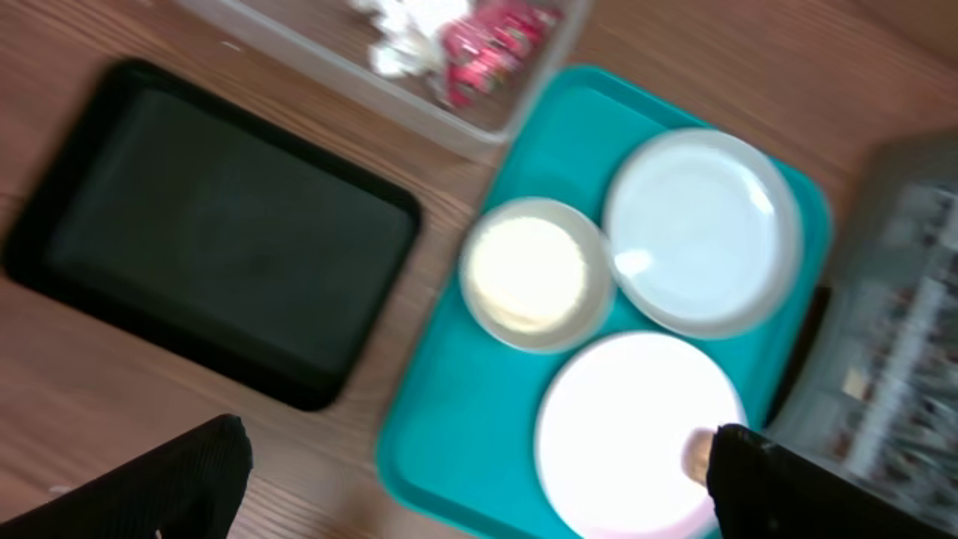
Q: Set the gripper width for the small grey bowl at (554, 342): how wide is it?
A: about 122 millimeters
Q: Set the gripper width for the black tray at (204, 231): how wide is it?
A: about 267 millimeters
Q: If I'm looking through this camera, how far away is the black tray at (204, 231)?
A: about 397 millimeters
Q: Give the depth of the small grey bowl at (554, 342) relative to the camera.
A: about 398 millimeters
